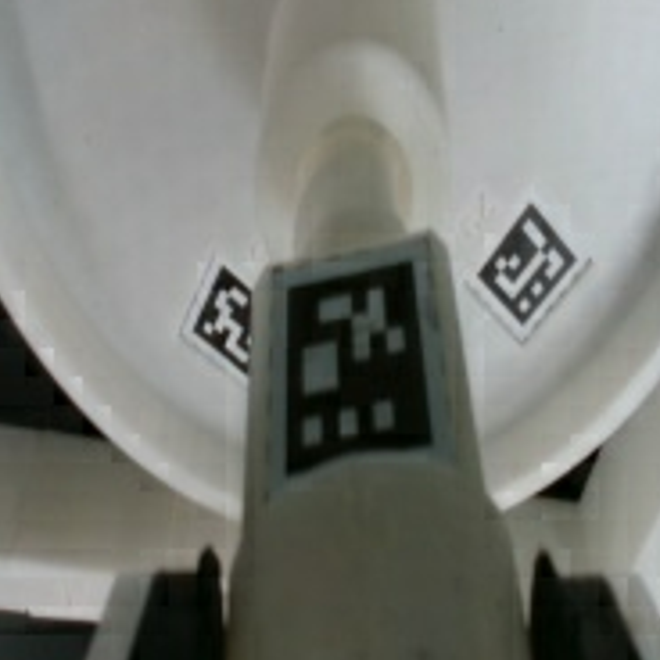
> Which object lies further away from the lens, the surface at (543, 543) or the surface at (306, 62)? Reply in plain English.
The surface at (543, 543) is the farther one.
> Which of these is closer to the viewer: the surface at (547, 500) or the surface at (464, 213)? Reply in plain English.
Going with the surface at (464, 213).
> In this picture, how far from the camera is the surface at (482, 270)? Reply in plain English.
167 millimeters from the camera.
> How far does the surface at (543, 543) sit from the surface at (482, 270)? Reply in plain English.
roughly 80 millimeters
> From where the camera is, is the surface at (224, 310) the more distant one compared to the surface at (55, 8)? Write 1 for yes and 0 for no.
1
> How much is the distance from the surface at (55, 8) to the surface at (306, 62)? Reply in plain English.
Close to 75 millimeters.
